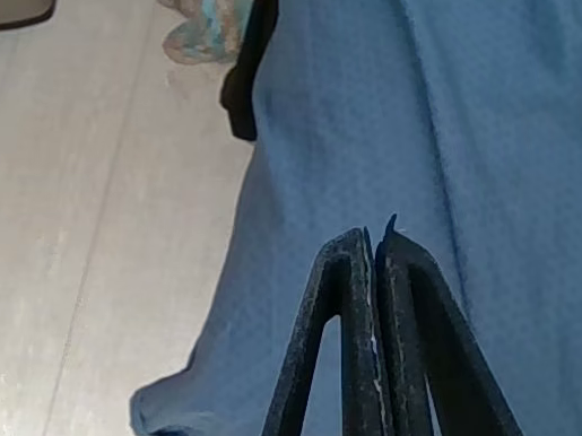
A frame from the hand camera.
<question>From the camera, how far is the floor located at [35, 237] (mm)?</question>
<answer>1083 millimeters</answer>
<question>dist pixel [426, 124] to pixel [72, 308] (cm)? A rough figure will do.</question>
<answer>74 centimeters</answer>
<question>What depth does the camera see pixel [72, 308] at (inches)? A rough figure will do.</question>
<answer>41 inches</answer>
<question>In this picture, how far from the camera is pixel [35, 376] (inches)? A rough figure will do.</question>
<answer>39 inches</answer>
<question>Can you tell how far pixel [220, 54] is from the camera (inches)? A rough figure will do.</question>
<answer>47 inches</answer>
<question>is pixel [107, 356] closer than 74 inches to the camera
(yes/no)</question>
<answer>yes</answer>
